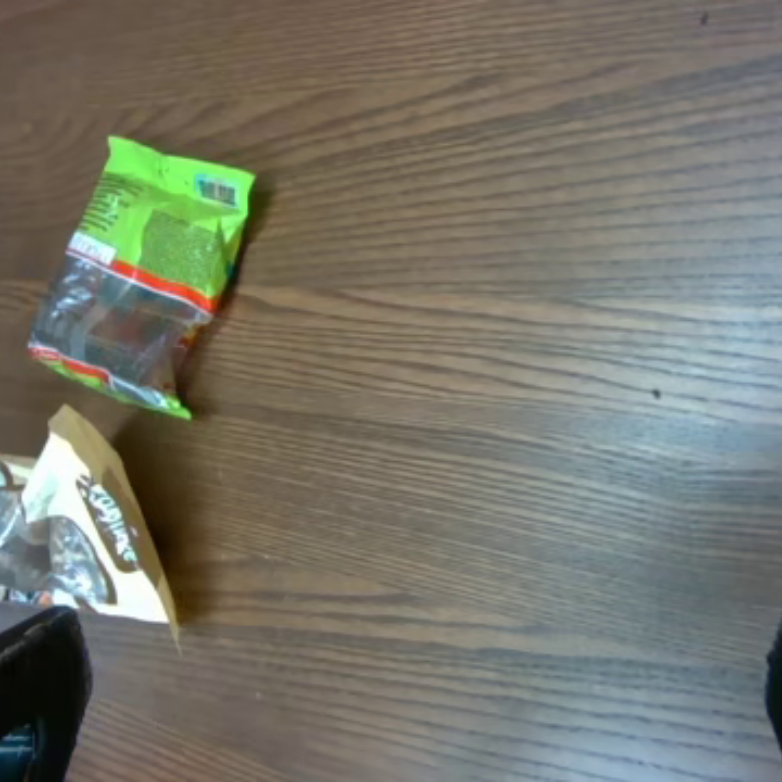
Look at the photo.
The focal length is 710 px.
Measured along the approach axis, the fingertips are short of the green packet by 35.0 centimeters.
Relative to the jaws, the side-to-side position of the green packet is 18.4 centimeters left.
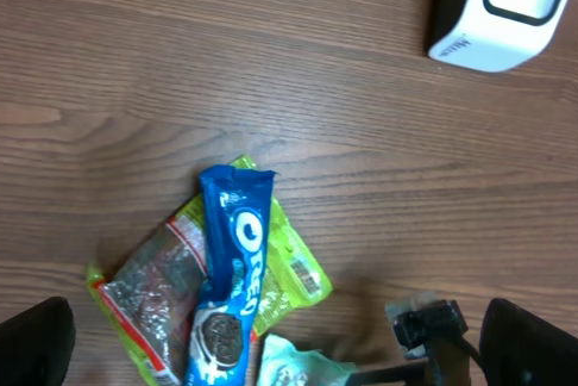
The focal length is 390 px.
Measured along the approach axis, the fingertips are short of the blue wrapper by 18.2 centimeters.
Relative to the jaws, the side-to-side position of the blue wrapper is 2.5 centimeters left.
